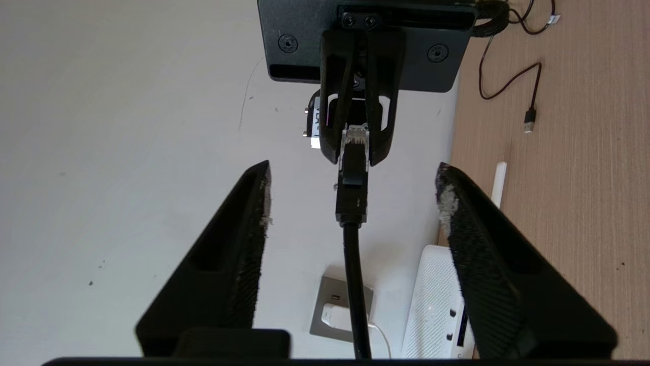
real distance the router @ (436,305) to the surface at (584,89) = 33 cm
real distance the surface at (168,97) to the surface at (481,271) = 58 cm
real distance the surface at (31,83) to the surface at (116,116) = 13 cm
